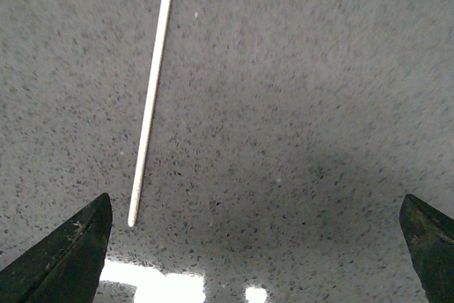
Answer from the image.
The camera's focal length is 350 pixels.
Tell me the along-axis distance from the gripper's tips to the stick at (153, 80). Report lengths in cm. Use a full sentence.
The along-axis distance from the fingertips to the stick at (153, 80) works out to 15.1 cm.

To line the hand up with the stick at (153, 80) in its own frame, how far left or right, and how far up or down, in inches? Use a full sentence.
The in-plane displacement from the gripper axis to the stick at (153, 80) amounts to 2.1 in to the left and 1.0 in down.

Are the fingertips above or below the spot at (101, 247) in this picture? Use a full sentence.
The fingertips appear above the spot at (101, 247) in the picture.

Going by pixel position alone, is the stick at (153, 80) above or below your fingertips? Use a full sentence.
The stick at (153, 80) appears above the fingertips in the picture.

